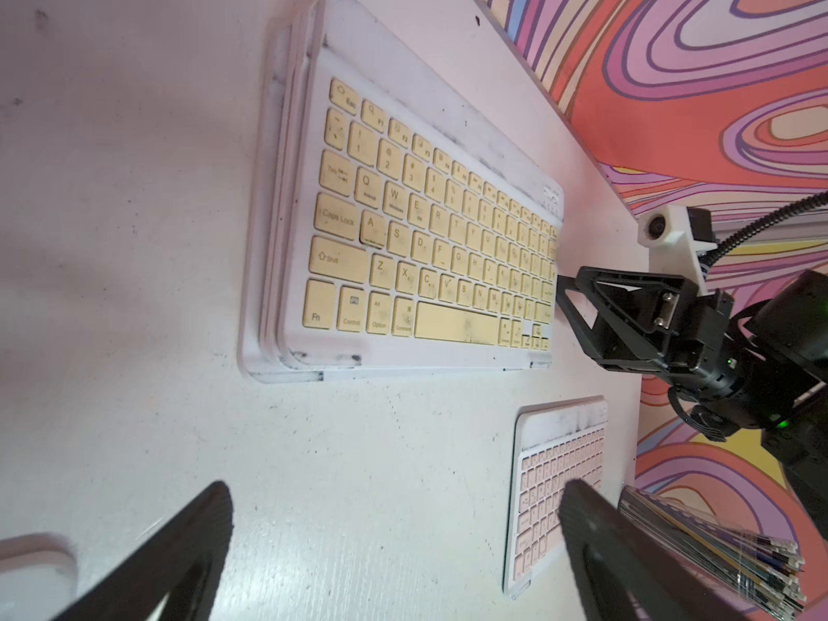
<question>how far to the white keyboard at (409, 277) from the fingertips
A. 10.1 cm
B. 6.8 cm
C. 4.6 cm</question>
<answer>A</answer>
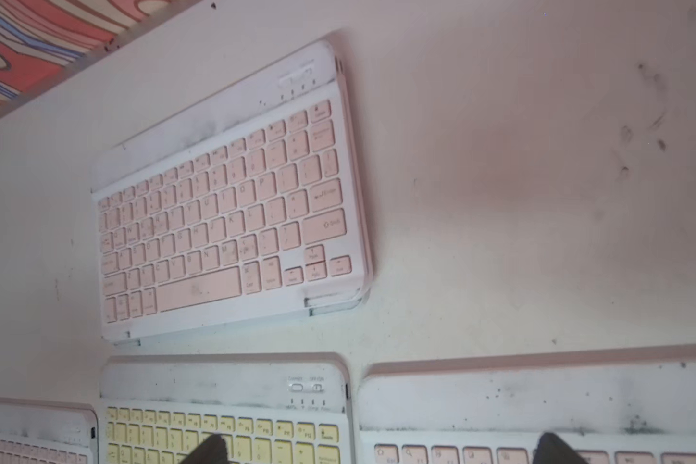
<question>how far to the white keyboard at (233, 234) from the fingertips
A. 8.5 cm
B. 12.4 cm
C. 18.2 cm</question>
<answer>C</answer>
